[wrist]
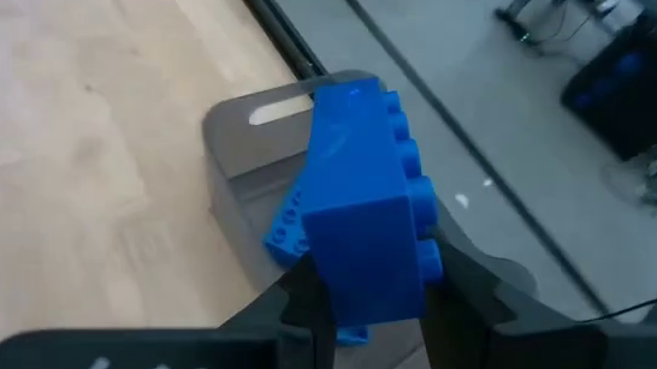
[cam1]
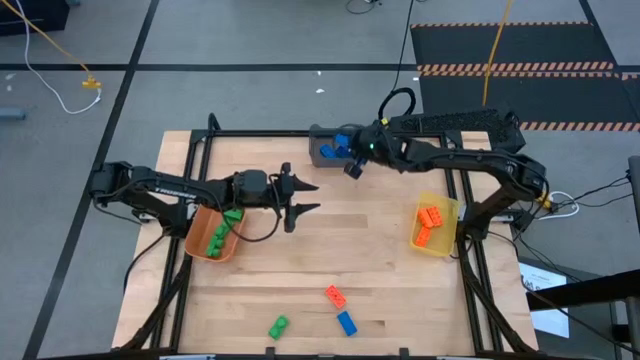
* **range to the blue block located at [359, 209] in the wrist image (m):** 0.069
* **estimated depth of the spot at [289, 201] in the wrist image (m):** 0.272
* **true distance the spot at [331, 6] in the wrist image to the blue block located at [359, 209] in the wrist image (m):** 1.990
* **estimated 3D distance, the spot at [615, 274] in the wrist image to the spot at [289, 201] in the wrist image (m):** 1.713
